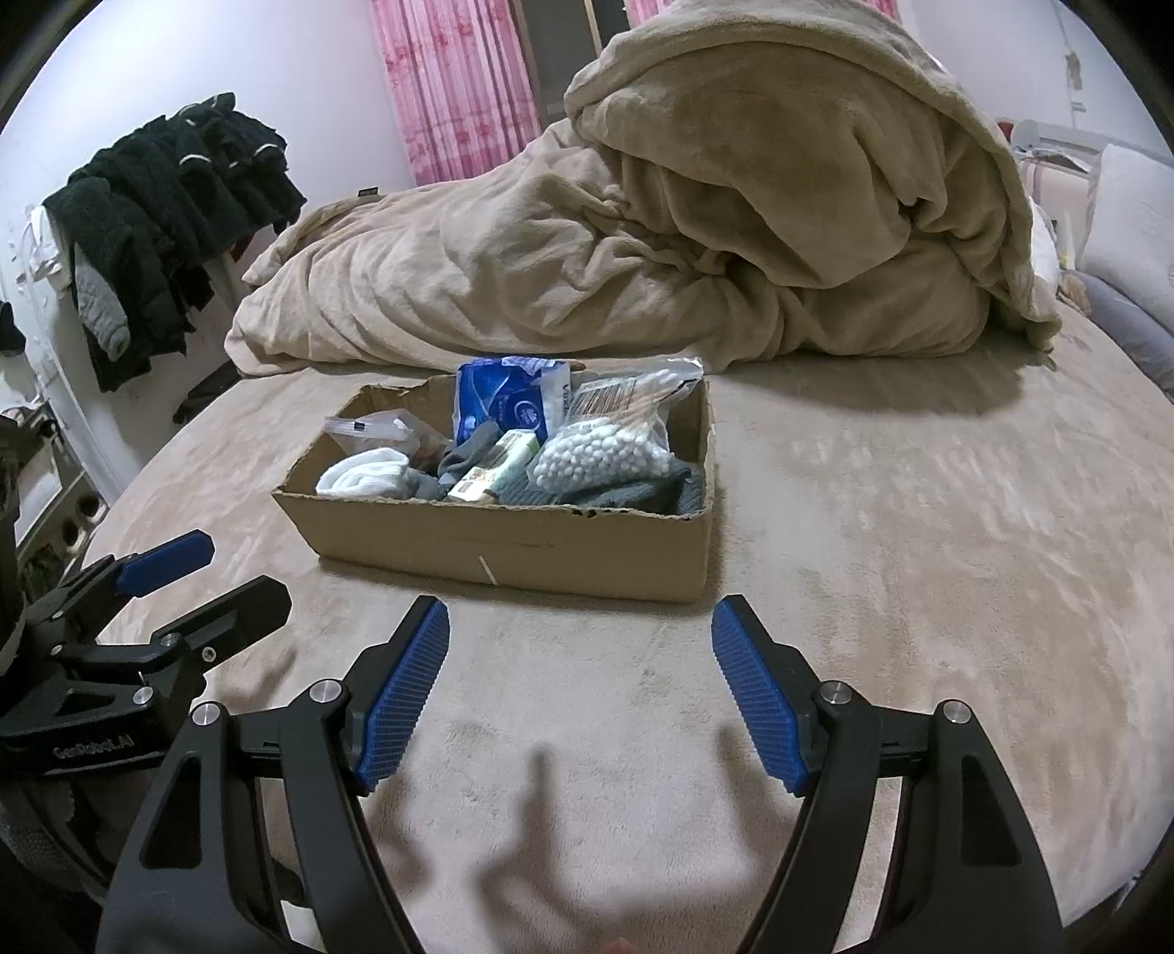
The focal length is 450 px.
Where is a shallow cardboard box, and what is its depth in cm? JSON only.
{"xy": [629, 555], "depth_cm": 19.8}
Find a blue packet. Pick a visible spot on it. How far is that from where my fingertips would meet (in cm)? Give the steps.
Where the fingertips would meet: at (583, 606), depth ≈ 12.9 cm
Blue packet: at (515, 392), depth ≈ 27.0 cm
Ahead = object depth − fingertip depth = 27.0 − 12.9 = 14.1 cm
Right of the fingertips ≈ -4.0 cm
Down from the fingertips ≈ -9.1 cm
Total distance = √(ahead² + right² + down²) = √(14.1² + (-4.0)² + (-9.1)²) = 17.3 cm
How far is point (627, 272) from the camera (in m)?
0.37
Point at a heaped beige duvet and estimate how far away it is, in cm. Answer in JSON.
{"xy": [756, 180], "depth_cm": 25.0}
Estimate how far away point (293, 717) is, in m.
0.06
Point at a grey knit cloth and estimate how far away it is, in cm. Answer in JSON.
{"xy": [679, 494], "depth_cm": 22.7}
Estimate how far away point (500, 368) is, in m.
0.27
